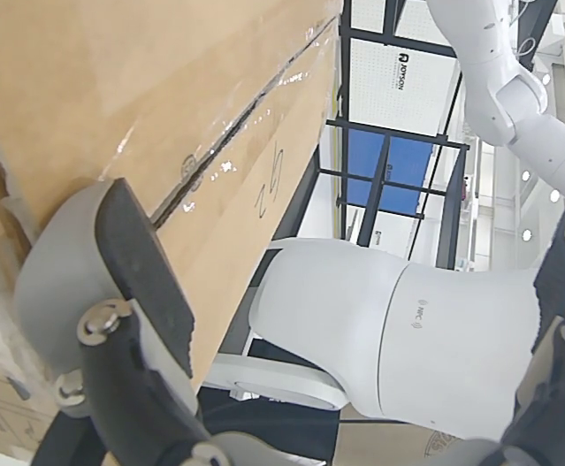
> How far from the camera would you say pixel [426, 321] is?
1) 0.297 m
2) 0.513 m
2
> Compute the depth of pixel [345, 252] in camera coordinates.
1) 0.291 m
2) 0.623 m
2
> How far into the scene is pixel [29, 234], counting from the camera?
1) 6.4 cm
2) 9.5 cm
2
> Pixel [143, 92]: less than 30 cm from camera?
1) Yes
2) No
1
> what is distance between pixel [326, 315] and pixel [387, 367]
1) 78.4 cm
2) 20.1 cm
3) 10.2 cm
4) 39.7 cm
3
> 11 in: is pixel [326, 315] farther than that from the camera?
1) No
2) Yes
2
